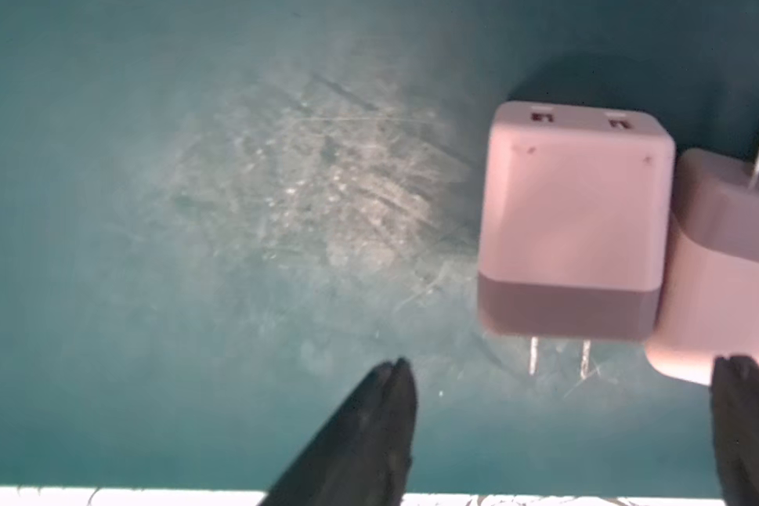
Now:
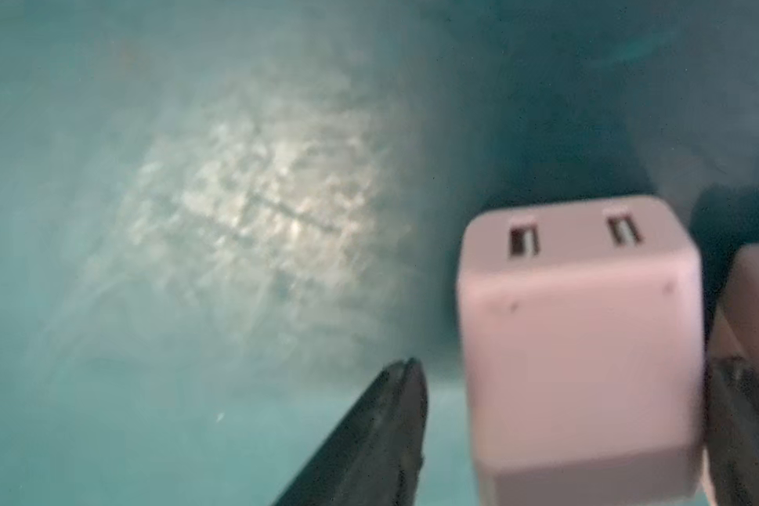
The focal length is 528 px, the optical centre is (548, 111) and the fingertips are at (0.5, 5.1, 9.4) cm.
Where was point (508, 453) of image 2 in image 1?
[507, 270]
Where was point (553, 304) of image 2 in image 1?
[560, 153]
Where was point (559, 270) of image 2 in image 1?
[568, 132]
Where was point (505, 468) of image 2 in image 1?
[503, 280]
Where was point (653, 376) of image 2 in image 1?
[628, 229]
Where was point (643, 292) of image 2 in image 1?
[629, 158]
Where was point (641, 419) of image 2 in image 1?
[614, 264]
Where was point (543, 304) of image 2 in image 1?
[553, 152]
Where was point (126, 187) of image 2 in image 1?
[222, 61]
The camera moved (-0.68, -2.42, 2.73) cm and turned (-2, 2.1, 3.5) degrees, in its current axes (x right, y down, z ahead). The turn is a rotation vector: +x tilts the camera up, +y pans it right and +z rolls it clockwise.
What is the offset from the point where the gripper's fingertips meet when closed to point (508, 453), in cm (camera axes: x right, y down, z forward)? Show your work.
Match in image 1: (507, 270)
Lens distortion: small
Corrected for the turn = (507, 270) rotated by (2, -2.1, -3.5) degrees = (497, 253)
Disparity in y = 253 - 453 = -200 px
Pixels from centre = 253 - 111 = 142 px
Depth = (focal length · move down - pixels from centre · move ahead) / disparity = (528 · (-2.42) - 142 · 2.73) / (-200) = (-1277.76 - 387.66) / (-200) = -1665.42 / (-200) = 8.3 cm
Right of the camera ≈ -0.6 cm
Down from the camera ≈ 5.1 cm
From the fingertips = (right, down, depth) - fingertips = (-0.6, 5.1, 8.3) - (0.5, 5.1, 9.4) = (-1.1, 0.0, -1.1) cm
Between the fingers? yes
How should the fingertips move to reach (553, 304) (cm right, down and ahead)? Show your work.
Match in image 1: (560, 153)
Lens distortion: small
Corrected for the turn = (560, 153) rotated by (2, -2.1, -3.5) degrees = (543, 134)
Disparity in y = 134 - 304 = -170 px
Pixels from centre = 134 - 111 = 23 px
Depth = (focal length · move down - pixels from centre · move ahead) / disparity = (528 · (-2.42) - 23 · 2.73) / (-170) = (-1277.76 - 62.79) / (-170) = -1340.55 / (-170) = 7.9 cm
Right of the camera ≈ 0.1 cm
Down from the camera ≈ 2.7 cm
From the fingertips = (right, down, depth) - fingertips = (0.1, 2.7, 7.9) - (0.5, 5.1, 9.4) = (-0.4, -2.4, -1.5) cm
Between the fingers? no
